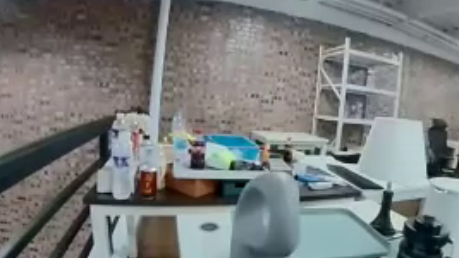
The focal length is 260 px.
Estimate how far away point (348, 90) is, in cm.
348.3
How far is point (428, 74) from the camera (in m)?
4.391
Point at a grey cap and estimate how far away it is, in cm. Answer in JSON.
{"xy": [265, 221], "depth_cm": 8.3}
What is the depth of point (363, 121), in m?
3.470
